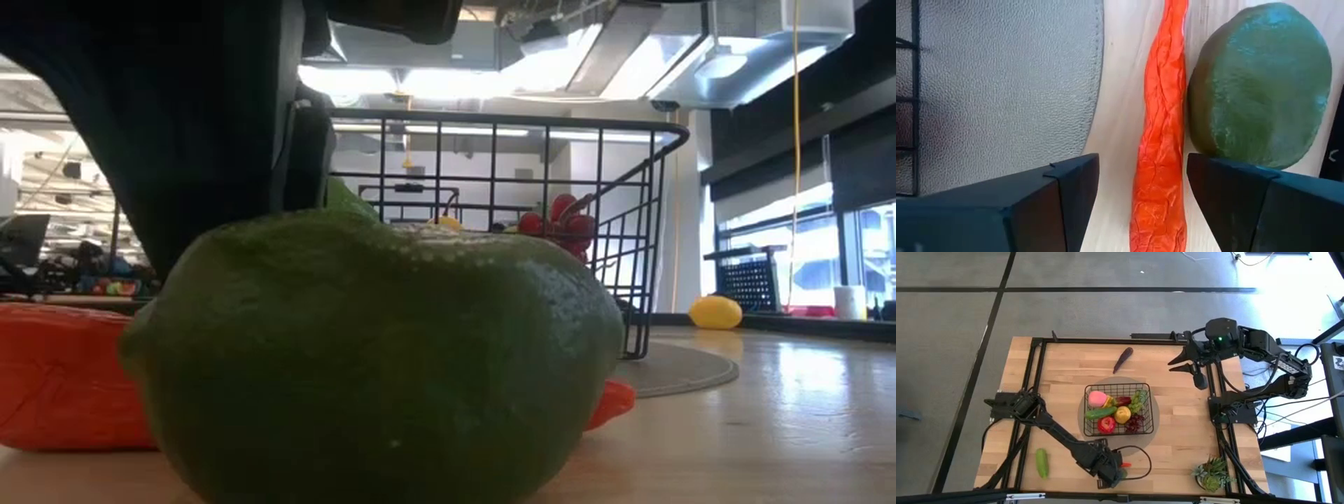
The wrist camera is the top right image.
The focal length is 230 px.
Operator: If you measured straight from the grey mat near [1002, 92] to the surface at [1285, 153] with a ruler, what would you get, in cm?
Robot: 14.5 cm.
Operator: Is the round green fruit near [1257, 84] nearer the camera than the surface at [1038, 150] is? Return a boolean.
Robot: True
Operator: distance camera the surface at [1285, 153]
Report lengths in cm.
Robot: 9.7 cm.
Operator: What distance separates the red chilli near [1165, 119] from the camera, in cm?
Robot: 11.1 cm.
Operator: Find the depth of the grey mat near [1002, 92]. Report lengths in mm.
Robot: 127 mm.
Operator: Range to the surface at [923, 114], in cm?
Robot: 12.6 cm.
